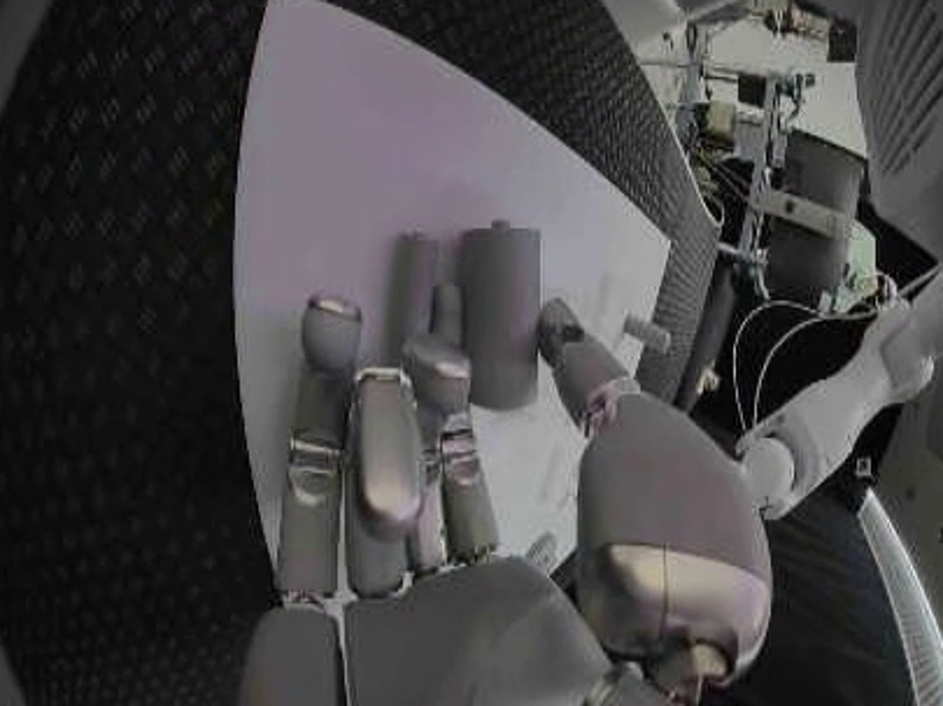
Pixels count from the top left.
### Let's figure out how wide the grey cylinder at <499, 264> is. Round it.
3 centimetres

